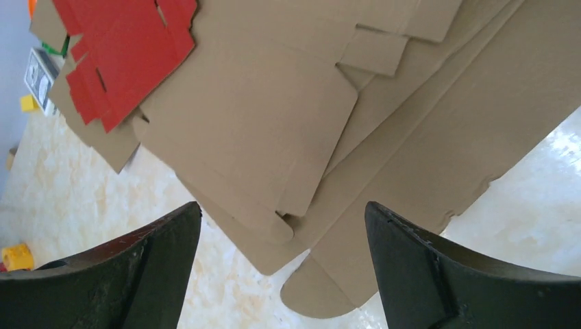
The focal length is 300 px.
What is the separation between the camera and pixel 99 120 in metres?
0.377

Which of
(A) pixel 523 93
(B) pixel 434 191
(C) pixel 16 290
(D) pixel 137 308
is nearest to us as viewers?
(C) pixel 16 290

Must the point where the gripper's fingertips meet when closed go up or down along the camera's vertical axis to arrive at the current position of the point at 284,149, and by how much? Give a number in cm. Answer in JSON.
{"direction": "up", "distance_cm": 3.4}

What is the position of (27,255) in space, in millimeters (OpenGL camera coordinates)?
(-539, -181, -598)

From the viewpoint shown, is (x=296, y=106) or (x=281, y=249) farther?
(x=281, y=249)

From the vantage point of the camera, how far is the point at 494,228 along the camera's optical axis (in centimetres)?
18.8

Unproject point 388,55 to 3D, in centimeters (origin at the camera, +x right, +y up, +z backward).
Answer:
(6.5, 7.4, -19.8)

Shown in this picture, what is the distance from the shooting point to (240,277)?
0.308 meters

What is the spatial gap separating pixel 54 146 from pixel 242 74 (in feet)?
1.412

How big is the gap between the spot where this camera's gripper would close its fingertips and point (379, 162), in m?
0.099

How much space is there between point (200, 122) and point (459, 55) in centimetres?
22.9

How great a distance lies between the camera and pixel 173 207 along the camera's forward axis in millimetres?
350

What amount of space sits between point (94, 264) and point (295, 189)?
183mm

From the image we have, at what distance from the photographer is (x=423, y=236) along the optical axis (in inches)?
3.90

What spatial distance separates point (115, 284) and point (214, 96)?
9.20 inches

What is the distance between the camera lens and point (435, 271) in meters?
0.079

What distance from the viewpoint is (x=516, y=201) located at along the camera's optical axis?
0.592ft

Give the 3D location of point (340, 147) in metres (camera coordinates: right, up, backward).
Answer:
(0.038, 0.014, -0.227)

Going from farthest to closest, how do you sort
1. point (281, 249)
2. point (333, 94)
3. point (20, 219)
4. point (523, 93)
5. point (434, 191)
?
point (20, 219)
point (281, 249)
point (333, 94)
point (434, 191)
point (523, 93)

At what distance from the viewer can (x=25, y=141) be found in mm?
560

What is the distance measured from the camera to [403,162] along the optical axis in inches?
8.17

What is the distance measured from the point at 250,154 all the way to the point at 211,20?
132 millimetres

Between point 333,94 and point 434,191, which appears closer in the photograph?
point 434,191

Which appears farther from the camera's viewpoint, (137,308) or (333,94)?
(333,94)

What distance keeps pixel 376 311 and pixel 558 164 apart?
6.26 inches

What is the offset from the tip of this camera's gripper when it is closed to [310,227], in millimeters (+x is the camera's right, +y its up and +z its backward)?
(20, -31, -103)

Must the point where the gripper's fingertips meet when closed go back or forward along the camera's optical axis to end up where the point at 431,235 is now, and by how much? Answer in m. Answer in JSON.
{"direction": "back", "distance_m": 0.048}
